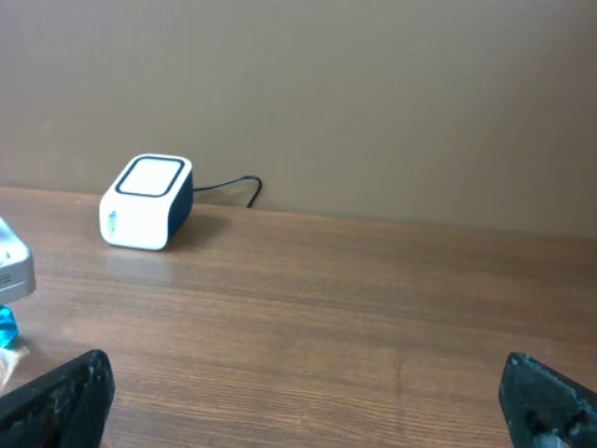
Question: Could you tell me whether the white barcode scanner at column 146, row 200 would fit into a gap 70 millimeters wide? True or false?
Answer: False

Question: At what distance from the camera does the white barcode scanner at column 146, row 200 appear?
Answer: The white barcode scanner at column 146, row 200 sits about 494 millimeters away.

